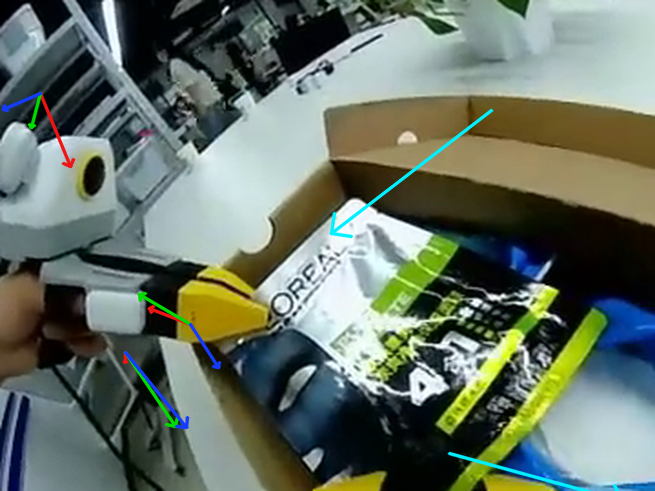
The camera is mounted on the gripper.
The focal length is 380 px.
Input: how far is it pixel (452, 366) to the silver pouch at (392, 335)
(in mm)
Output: approx. 31 mm
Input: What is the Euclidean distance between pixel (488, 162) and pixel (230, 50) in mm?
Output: approx. 6639 mm
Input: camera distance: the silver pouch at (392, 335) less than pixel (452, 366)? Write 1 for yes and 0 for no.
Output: 0
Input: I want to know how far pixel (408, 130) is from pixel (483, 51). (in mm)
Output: approx. 326 mm
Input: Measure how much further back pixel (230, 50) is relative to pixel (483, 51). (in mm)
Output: approx. 5204 mm
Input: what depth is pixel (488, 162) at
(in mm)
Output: approx. 208 mm
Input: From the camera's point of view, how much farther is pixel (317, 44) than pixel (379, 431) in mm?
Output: approx. 2510 mm
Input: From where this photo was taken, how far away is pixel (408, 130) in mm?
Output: approx. 308 mm
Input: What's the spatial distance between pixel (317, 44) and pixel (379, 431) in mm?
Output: approx. 2976 mm
